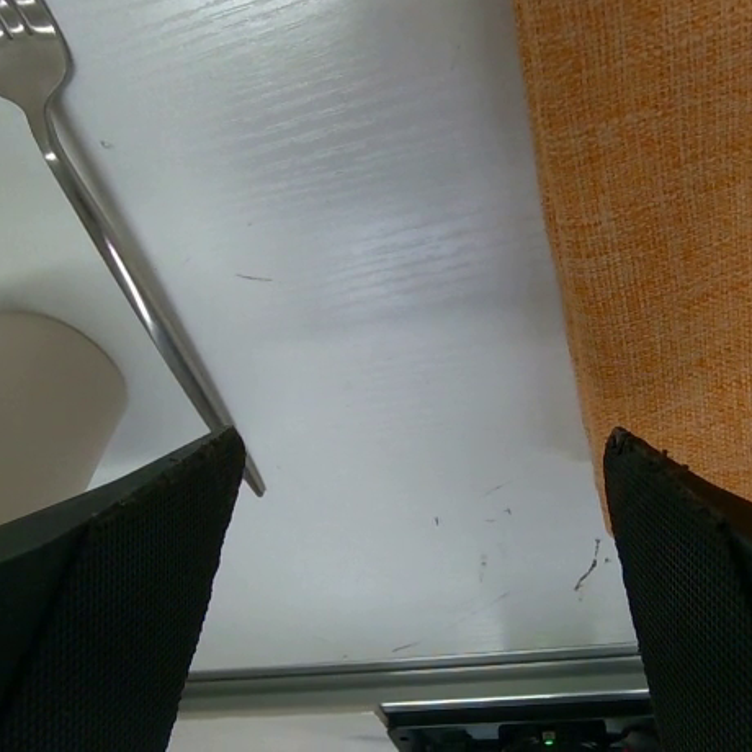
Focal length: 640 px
Question: Using the silver metal fork at pixel [12, 49] as the anchor, say whether the orange woven cloth at pixel [707, 213] is right or left of it in the image.
A) right B) left
Answer: A

Question: Against the orange woven cloth at pixel [707, 213], is the silver metal fork at pixel [12, 49] down or up in the picture?
A) up B) down
Answer: A

